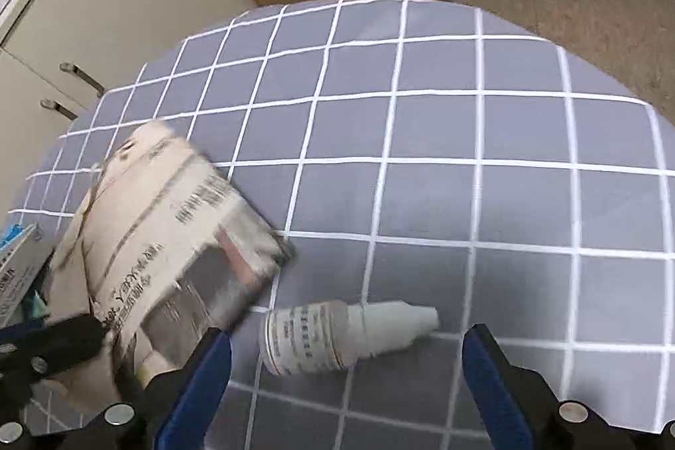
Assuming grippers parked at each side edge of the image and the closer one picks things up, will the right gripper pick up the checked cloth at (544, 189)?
yes
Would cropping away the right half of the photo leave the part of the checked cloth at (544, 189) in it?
no
